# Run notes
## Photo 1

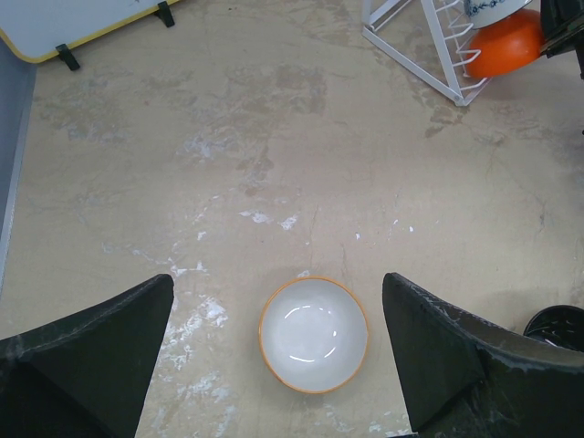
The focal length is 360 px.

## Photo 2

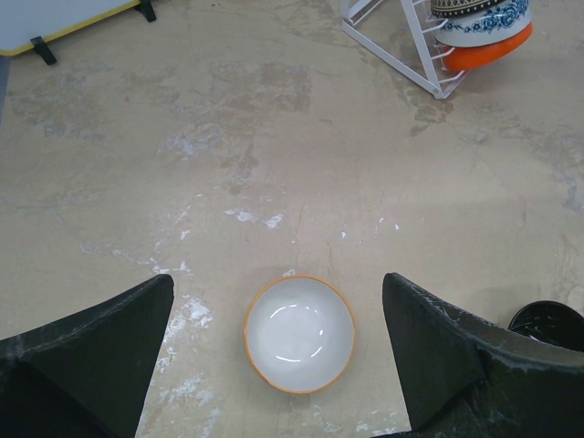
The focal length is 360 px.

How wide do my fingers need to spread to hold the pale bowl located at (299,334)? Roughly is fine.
0.11 m
